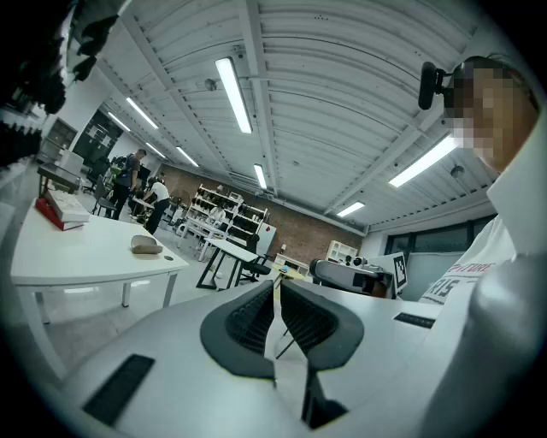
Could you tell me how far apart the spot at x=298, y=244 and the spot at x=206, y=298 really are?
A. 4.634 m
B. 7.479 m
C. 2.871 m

A. 4.634 m

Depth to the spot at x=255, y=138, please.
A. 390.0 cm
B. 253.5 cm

B. 253.5 cm

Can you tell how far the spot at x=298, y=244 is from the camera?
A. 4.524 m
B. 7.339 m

A. 4.524 m

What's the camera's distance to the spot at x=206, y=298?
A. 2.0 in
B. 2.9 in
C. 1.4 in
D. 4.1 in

B. 2.9 in

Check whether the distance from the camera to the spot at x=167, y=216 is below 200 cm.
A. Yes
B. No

B. No

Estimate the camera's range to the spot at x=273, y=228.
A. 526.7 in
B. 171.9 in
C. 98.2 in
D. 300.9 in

B. 171.9 in

